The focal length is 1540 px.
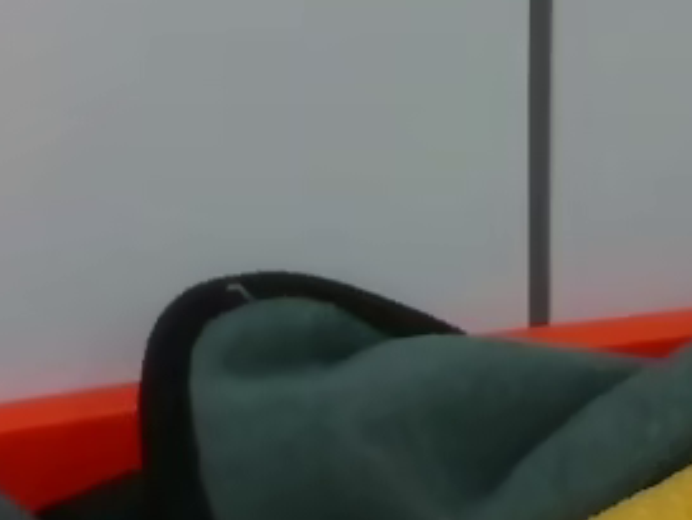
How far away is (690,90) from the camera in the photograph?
302 mm

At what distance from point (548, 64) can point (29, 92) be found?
98mm

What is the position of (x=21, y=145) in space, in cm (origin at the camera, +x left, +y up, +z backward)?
(6.1, 2.1, -29.7)

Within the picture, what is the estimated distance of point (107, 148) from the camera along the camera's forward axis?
11.76 inches

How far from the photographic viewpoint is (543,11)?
29.7 centimetres

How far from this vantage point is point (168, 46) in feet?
0.969

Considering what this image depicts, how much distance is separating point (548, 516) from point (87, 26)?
0.123m

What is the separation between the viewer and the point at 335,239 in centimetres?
30.9

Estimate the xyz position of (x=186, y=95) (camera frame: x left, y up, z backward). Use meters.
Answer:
(0.030, 0.031, -0.298)

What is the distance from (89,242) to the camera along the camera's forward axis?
305 millimetres

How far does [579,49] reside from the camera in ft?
0.975

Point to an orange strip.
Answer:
(34,427)

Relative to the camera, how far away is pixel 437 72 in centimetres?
30.0

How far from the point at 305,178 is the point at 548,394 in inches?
2.60

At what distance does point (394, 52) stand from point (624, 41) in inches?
1.75
